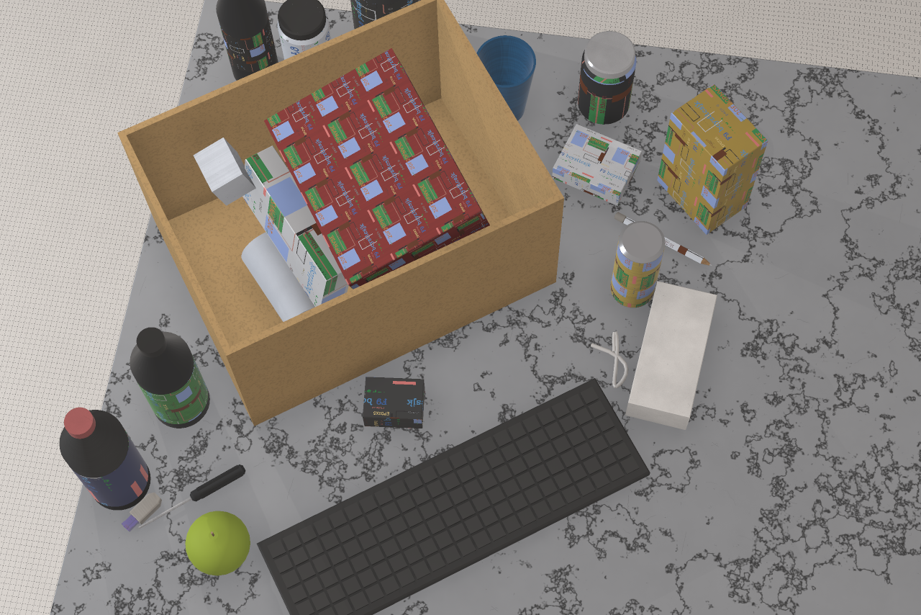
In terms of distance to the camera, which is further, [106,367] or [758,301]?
[106,367]

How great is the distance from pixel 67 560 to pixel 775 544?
797 mm

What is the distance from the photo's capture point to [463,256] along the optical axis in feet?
5.68

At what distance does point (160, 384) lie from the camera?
5.699 ft

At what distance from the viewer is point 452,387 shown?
187.6 cm

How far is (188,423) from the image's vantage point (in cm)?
185.1

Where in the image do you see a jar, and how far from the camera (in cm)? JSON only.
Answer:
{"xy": [606, 77], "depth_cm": 191.2}

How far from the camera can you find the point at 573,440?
1.83 m

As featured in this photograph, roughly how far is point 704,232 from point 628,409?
260 millimetres

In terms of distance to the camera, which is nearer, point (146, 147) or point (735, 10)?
point (146, 147)

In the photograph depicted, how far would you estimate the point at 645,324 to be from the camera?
190.5cm

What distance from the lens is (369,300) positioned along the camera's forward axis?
1.71 m

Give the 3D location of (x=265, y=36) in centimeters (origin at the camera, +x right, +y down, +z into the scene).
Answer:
(-23.9, -33.3, 196.0)

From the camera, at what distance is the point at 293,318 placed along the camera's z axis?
1.68 metres

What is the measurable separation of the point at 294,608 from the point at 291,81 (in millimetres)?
597

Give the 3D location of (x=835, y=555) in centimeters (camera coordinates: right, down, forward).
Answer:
(42.1, 27.8, 178.9)

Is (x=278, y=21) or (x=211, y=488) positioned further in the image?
(x=278, y=21)

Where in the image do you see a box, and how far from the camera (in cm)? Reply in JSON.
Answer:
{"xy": [596, 164], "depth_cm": 196.1}

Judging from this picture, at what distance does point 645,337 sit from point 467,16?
43.89 inches
